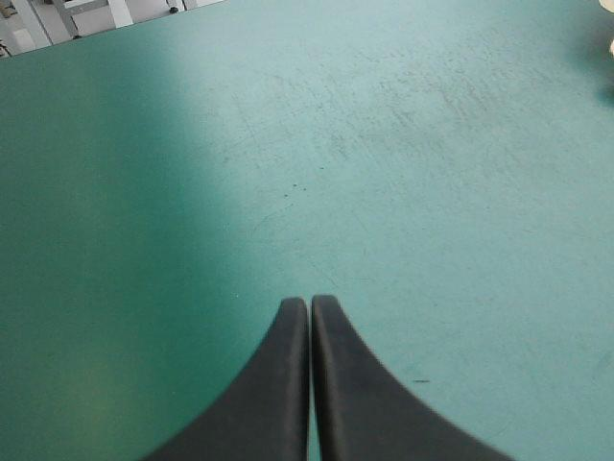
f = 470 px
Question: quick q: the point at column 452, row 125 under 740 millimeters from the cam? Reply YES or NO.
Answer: YES

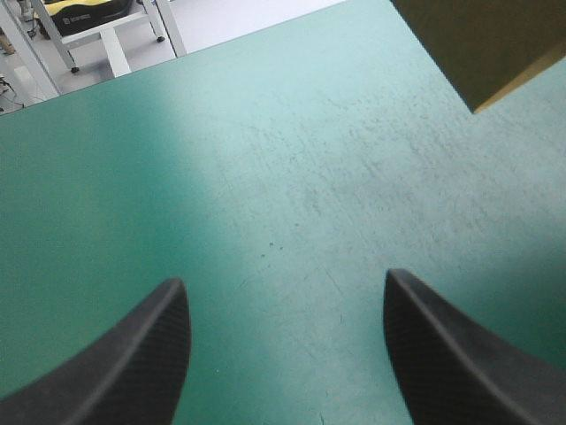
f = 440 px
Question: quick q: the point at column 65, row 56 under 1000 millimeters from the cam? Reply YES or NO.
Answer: NO

